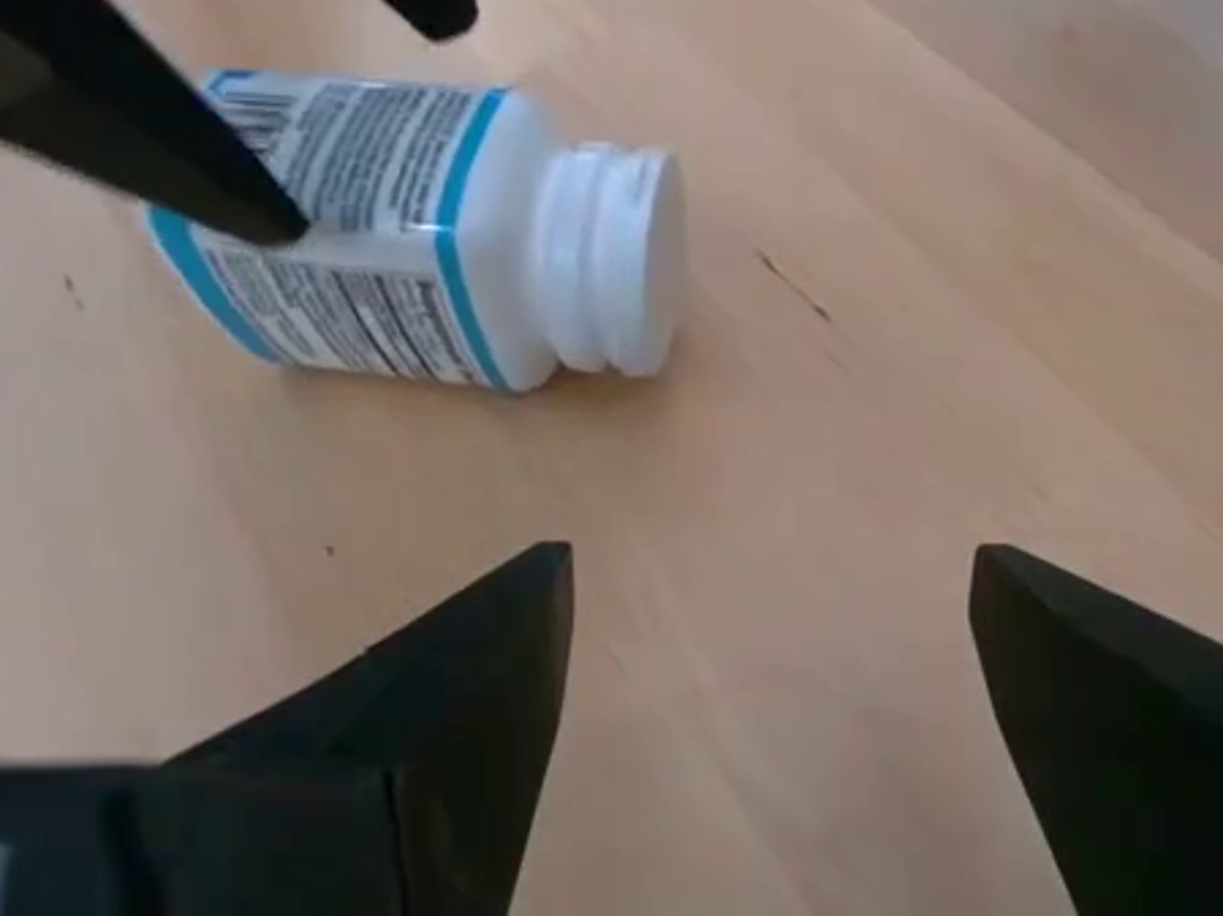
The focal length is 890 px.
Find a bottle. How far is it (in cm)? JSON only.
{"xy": [482, 267], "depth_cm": 14.0}
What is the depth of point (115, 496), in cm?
16.6
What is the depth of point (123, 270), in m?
0.194
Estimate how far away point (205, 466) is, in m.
0.168
